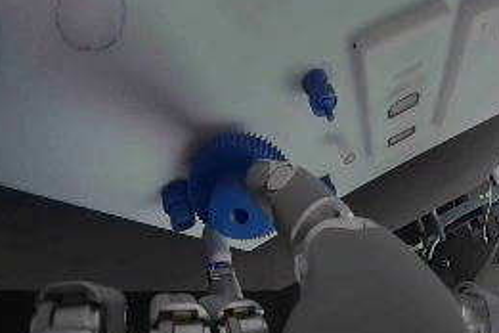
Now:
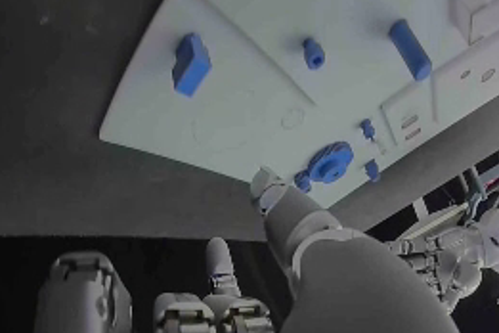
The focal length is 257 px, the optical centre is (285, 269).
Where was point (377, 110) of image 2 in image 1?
[346, 51]
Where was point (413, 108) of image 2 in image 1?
[419, 70]
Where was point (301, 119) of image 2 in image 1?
[124, 21]
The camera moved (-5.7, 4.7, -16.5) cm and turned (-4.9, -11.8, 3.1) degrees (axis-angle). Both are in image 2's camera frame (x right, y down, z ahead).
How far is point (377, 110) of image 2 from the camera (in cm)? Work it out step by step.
In image 1: (346, 51)
Lens distortion: too large to triangulate
Depth by eye ~ 25.6 cm
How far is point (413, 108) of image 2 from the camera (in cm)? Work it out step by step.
In image 1: (419, 70)
Lens distortion: too large to triangulate
Depth by eye ~ 25.8 cm
